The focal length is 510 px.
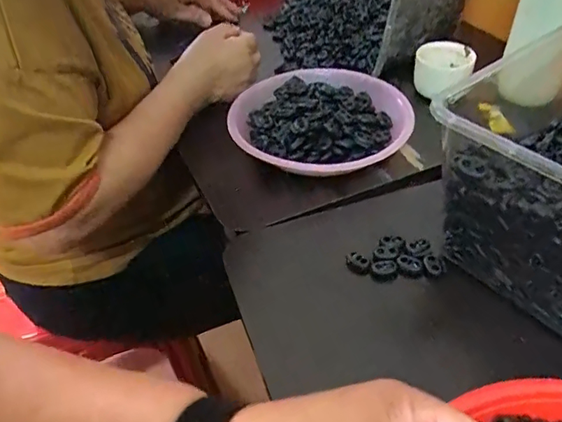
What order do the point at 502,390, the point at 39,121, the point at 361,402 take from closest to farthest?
1. the point at 361,402
2. the point at 502,390
3. the point at 39,121

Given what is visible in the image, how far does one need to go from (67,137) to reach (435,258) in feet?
1.13

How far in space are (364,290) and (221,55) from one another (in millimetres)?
325

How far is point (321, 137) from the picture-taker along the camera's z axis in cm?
52.4

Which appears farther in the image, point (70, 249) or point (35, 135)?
point (70, 249)

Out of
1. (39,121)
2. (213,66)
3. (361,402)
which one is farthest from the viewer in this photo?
(213,66)

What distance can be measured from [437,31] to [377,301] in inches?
16.35

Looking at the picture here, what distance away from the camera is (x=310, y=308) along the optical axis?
42.8 centimetres

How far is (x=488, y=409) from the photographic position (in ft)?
1.05

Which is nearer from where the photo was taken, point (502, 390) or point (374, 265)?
point (502, 390)

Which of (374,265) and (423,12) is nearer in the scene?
(374,265)

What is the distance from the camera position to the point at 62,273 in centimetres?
60.5

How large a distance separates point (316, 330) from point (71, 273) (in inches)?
13.04

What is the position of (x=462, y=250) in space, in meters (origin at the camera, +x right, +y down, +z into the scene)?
(0.147, 0.032, 0.412)

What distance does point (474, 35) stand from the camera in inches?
27.90

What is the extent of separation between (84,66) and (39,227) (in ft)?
0.49

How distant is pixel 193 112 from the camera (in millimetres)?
596

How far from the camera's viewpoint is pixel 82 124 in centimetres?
44.8

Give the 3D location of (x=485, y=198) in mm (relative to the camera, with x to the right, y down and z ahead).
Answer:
(147, -9, 368)

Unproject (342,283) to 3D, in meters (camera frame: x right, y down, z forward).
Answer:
(0.052, 0.061, 0.431)

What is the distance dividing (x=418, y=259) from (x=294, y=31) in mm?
475

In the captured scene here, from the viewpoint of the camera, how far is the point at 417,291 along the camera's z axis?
42.4 centimetres

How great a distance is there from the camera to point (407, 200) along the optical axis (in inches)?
18.41
